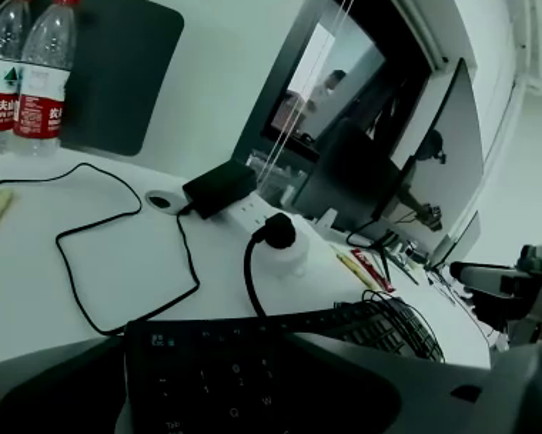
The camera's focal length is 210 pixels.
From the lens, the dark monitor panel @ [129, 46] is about 0.210 metres away.
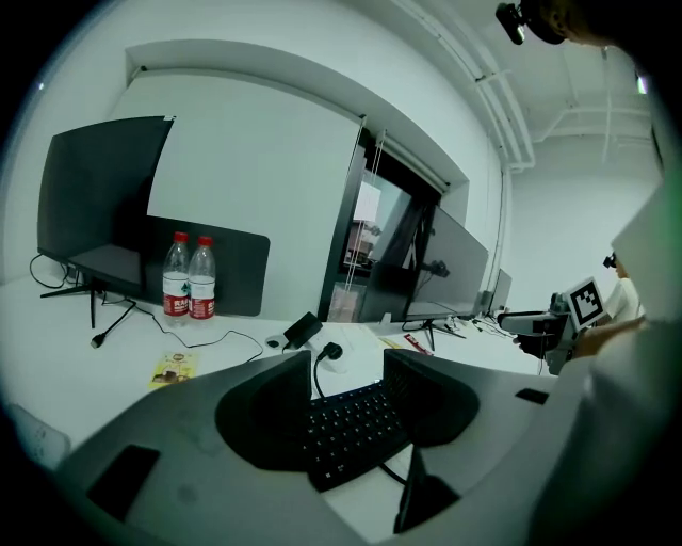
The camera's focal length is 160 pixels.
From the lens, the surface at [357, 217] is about 0.889 metres away.
